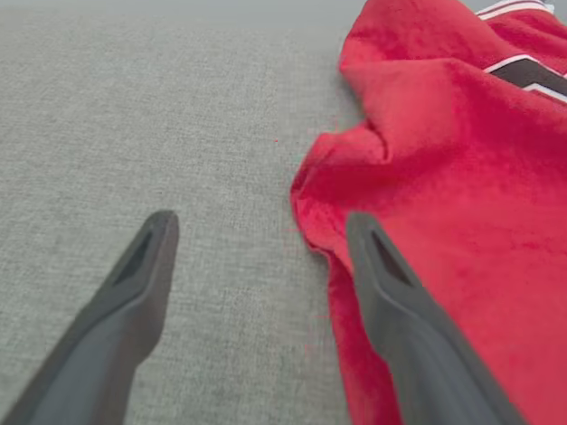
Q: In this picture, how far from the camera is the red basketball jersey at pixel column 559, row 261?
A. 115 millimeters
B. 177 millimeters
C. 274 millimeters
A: B
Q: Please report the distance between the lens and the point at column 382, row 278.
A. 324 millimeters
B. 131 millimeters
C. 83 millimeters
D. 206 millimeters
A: C
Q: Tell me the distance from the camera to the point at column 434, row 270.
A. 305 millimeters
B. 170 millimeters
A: B
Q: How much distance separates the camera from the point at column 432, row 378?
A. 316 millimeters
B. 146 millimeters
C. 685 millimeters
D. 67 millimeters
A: D
